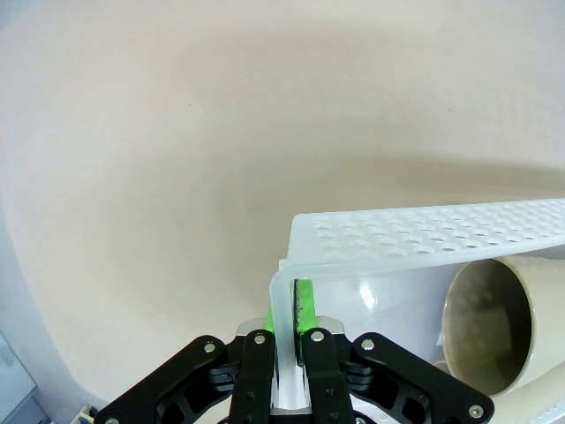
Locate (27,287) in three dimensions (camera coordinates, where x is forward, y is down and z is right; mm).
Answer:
(371, 109, -389)

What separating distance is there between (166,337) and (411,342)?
252mm

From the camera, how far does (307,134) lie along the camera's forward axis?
0.215m

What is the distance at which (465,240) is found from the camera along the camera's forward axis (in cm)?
11.5

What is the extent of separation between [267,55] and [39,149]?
0.882ft

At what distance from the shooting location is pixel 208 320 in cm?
29.5

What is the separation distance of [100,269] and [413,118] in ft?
1.089

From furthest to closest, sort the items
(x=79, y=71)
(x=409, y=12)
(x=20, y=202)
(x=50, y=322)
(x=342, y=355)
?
(x=50, y=322), (x=20, y=202), (x=79, y=71), (x=409, y=12), (x=342, y=355)

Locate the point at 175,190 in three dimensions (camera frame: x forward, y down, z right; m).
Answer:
(0.252, -0.021, -0.087)

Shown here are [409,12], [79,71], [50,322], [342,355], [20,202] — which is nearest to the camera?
[342,355]

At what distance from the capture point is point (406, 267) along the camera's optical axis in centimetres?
10.8

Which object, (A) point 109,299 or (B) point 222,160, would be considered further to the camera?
(A) point 109,299

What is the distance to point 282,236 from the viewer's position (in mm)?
245

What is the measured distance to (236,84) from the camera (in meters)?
0.212

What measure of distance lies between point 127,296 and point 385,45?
334mm

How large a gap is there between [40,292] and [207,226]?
1.082ft

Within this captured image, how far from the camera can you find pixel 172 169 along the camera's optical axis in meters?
0.246

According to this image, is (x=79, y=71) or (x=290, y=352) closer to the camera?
(x=290, y=352)

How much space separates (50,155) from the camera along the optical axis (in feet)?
0.891

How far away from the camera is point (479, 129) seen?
186 mm

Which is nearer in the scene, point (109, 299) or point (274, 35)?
point (274, 35)

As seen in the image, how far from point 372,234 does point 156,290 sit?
0.243m

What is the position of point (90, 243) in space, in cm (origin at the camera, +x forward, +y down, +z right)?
(29.8, 2.9, -20.3)
